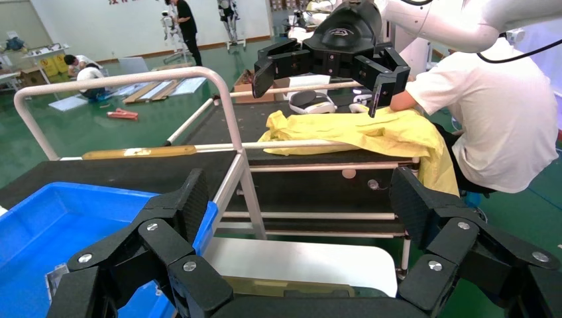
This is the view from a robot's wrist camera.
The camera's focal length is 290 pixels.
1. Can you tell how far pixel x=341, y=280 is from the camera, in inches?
27 in
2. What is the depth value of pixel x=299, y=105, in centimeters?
150 cm
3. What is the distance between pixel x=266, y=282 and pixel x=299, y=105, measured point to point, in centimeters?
102 cm
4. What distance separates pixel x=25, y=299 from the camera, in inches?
18 in
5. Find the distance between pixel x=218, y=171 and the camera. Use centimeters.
76 cm
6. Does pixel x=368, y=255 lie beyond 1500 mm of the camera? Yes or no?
No
